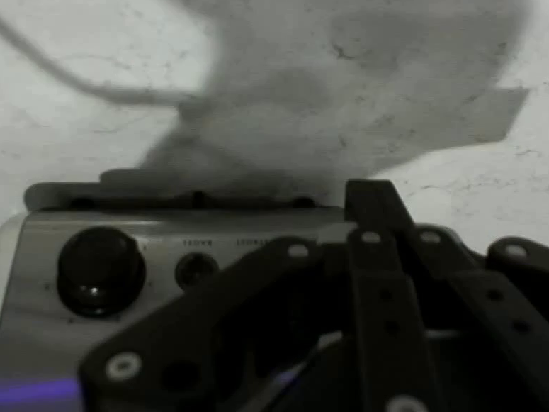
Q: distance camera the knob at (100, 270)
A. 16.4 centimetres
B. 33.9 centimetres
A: A
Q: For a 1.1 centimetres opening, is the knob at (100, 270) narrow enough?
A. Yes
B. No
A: B
